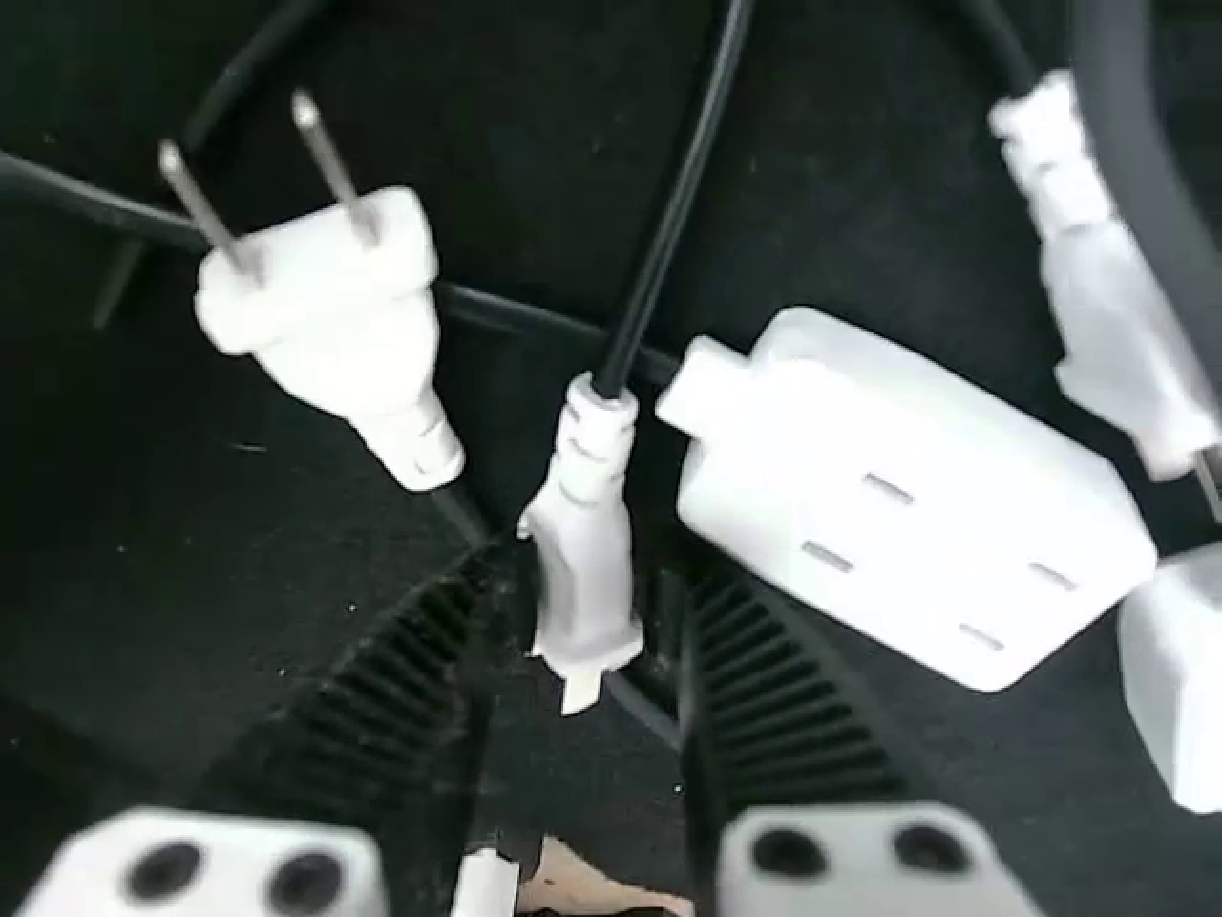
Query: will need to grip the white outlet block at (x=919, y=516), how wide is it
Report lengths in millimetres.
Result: The white outlet block at (x=919, y=516): about 33 millimetres.
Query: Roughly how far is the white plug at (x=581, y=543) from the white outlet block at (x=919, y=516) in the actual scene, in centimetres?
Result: About 4.2 centimetres apart.
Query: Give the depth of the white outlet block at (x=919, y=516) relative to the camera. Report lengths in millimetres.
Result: About 100 millimetres from the camera.
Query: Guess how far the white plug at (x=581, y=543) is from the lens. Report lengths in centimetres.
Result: The white plug at (x=581, y=543) sits about 11.5 centimetres away.
